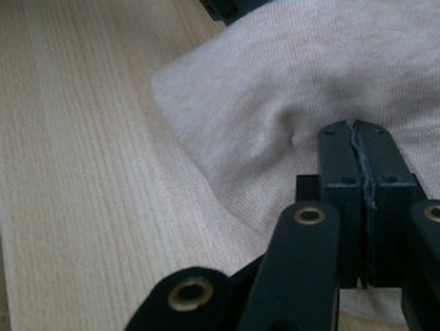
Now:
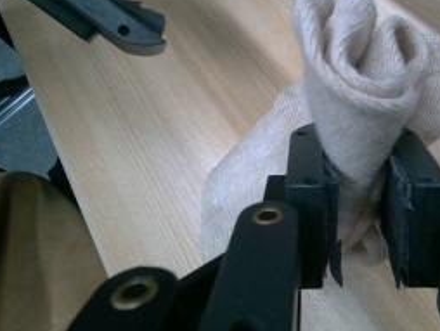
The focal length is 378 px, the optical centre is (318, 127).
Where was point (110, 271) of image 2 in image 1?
[14, 264]
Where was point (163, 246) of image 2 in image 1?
[96, 247]
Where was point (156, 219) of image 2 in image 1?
[95, 208]
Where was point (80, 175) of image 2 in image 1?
[8, 128]
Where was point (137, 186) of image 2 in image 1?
[80, 159]
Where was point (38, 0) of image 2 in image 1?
moved
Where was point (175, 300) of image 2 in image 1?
on the gripper
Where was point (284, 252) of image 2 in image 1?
on the gripper
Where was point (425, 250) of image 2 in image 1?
on the gripper
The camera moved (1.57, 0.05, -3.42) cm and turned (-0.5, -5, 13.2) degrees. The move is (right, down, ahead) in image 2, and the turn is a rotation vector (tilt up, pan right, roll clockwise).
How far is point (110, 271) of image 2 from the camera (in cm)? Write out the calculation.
Match in image 1: (14, 264)
Lens distortion: small
Without the rotation = (14, 264) rotated by (0.5, 5, -13.2) degrees = (101, 310)
Disparity in y = 310 - 271 = 39 px
Pixels from centre = 310 - 127 = 183 px
Depth = (focal length · move down - pixels from centre · move ahead) / disparity = (378 · 0.05 - 183 · (-3.42)) / 39 = (18.9 - (-625.86)) / 39 = 644.76 / 39 = 16.5 cm
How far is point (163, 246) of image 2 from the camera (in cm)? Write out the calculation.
Match in image 1: (96, 247)
Lens distortion: small
Without the rotation = (96, 247) rotated by (0.5, 5, -13.2) degrees = (169, 280)
Disparity in y = 280 - 246 = 34 px
Pixels from centre = 280 - 127 = 153 px
Depth = (focal length · move down - pixels from centre · move ahead) / disparity = (378 · 0.05 - 153 · (-3.42)) / 34 = (18.9 - (-523.26)) / 34 = 542.16 / 34 = 15.9 cm
